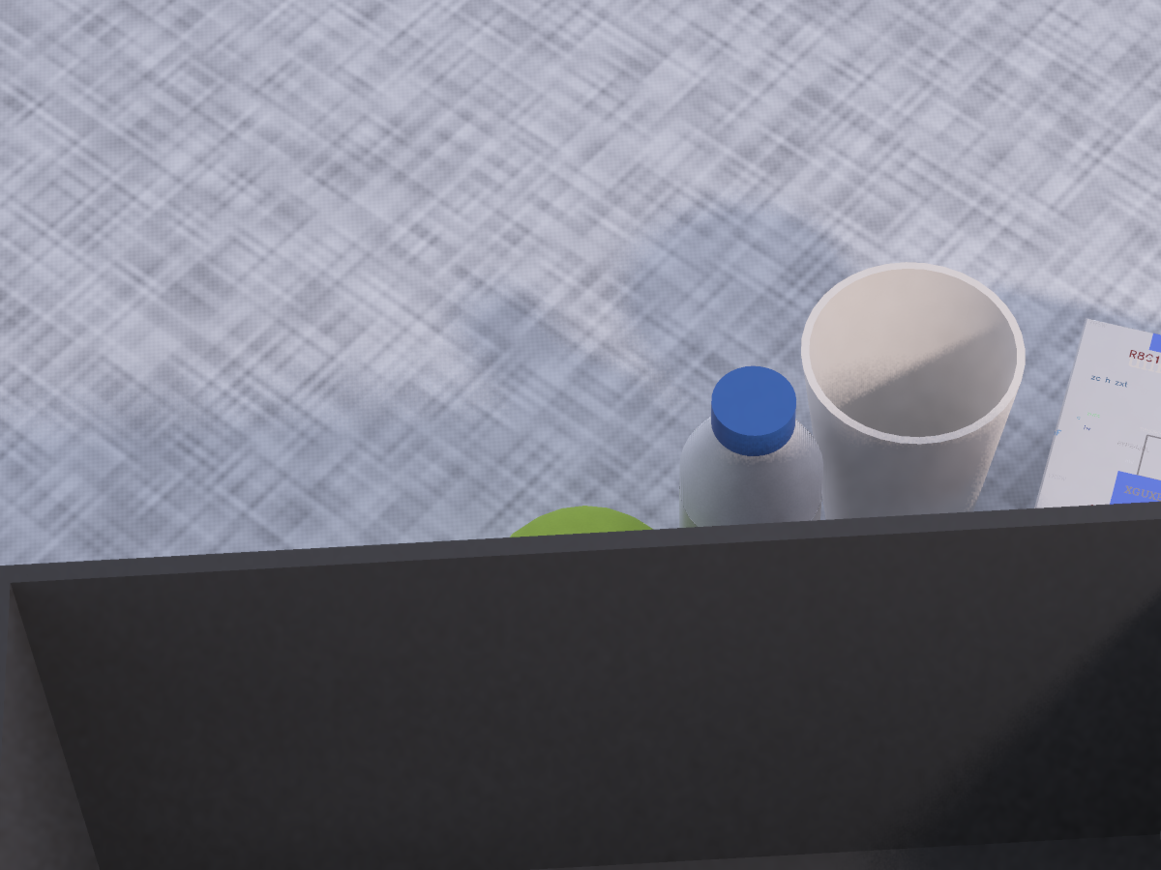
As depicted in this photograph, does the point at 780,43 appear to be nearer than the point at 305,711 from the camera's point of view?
No

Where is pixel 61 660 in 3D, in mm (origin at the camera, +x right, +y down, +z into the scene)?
(-169, 73, 1090)

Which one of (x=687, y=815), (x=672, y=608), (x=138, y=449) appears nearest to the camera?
(x=672, y=608)

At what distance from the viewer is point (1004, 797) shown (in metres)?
1.20

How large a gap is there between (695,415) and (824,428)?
0.12m

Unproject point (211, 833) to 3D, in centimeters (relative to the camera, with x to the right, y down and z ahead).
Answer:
(-13.1, 14.2, 119.4)

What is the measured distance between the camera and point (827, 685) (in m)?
1.13

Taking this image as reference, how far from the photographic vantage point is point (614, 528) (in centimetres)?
123.2

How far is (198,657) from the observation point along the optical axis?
109.3cm

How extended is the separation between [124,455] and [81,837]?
0.704ft

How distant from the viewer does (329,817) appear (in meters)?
1.19

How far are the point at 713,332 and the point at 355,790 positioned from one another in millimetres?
289

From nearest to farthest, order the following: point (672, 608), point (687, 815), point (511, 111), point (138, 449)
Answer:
point (672, 608) < point (687, 815) < point (138, 449) < point (511, 111)

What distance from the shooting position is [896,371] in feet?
4.25

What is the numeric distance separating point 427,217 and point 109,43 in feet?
0.56

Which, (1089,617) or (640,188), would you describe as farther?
(640,188)

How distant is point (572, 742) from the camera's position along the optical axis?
1152mm

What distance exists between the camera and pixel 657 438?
1340mm

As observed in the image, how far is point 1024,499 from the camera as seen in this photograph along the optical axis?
1319 millimetres

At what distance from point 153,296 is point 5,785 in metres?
0.40

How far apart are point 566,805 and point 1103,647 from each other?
0.20 m

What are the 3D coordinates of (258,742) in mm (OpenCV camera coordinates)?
(-109, 105, 1141)

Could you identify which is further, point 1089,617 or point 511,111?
point 511,111
